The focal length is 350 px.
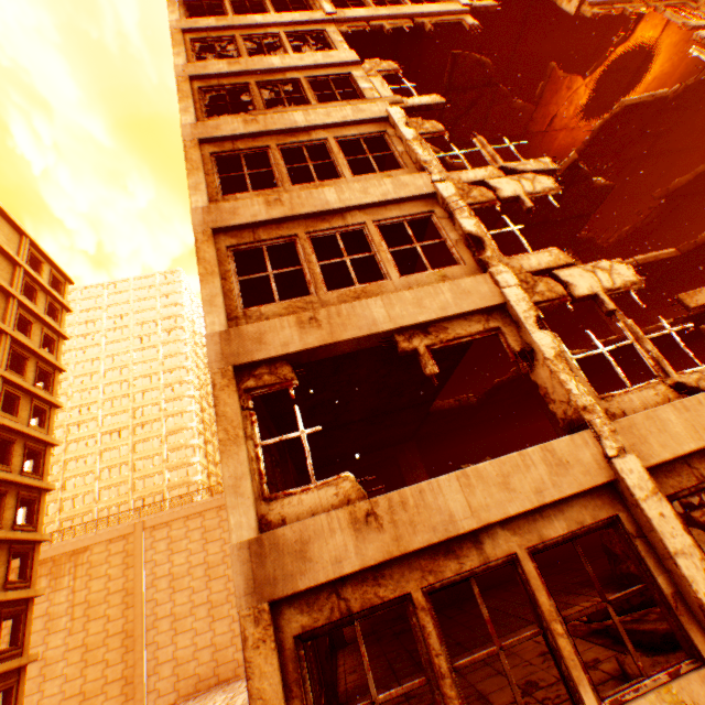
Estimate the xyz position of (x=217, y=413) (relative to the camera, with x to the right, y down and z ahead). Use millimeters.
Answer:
(-1862, 843, 4863)

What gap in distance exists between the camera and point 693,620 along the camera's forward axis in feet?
13.2

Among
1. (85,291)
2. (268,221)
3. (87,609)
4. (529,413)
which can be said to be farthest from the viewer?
(85,291)

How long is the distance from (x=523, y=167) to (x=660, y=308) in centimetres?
1671

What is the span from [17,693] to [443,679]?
26819mm

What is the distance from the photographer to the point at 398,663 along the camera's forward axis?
328 inches

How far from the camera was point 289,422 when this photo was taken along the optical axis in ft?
28.6

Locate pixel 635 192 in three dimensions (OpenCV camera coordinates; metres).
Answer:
(15.68, -8.89, 19.56)

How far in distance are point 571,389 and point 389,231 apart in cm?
523

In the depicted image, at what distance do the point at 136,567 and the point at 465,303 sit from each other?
170ft

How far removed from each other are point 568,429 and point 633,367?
548 inches

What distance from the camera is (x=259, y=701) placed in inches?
136

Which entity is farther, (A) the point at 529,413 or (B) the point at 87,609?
(B) the point at 87,609

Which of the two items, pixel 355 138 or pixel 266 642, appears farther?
pixel 355 138

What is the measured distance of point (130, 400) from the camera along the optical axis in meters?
61.0

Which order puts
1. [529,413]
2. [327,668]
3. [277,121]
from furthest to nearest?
1. [529,413]
2. [277,121]
3. [327,668]

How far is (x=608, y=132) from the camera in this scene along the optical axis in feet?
49.2

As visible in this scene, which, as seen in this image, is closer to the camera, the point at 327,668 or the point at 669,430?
the point at 669,430

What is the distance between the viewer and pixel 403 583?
4086 millimetres

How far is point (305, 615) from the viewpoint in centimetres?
390

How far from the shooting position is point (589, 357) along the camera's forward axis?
11844 mm

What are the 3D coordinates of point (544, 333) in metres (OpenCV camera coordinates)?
(3.09, -0.31, 5.66)

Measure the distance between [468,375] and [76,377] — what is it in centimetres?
7085
